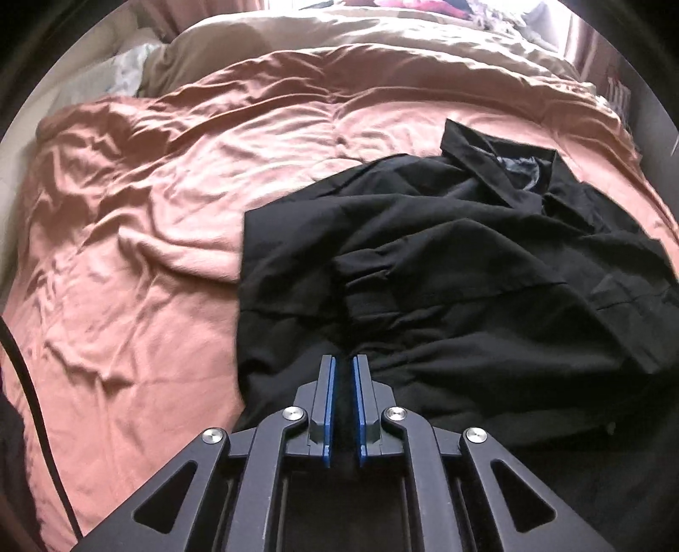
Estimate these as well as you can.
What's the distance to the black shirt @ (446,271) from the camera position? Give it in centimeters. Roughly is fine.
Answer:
14 centimeters
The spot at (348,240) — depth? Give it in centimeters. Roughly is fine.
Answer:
15 centimeters
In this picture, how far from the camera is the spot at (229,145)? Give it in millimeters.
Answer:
280 millimeters
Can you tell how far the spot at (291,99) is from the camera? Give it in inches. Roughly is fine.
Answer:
13 inches
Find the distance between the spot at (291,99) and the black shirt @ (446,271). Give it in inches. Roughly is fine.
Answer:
15 inches
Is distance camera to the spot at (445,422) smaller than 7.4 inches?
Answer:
Yes
